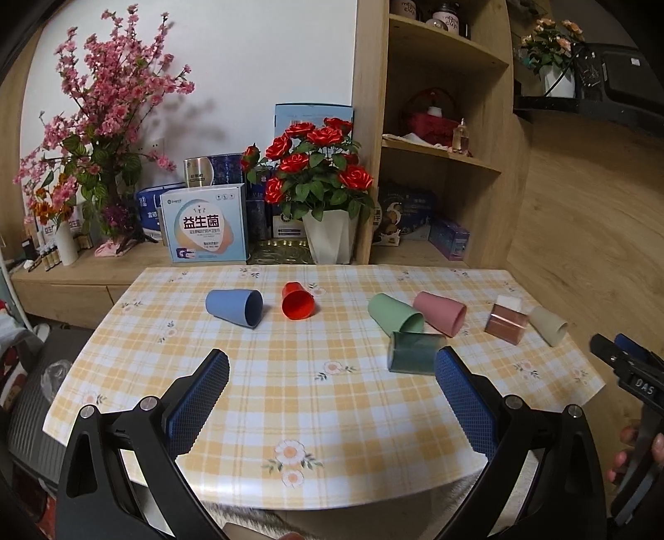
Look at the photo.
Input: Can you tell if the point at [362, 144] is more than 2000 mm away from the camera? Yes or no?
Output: No
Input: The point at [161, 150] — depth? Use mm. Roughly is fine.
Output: 811 mm
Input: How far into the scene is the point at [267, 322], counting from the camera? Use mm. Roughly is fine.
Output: 503 mm
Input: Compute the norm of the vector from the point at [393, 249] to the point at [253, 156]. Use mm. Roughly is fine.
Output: 581 mm
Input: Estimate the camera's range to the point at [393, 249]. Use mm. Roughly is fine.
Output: 923 mm
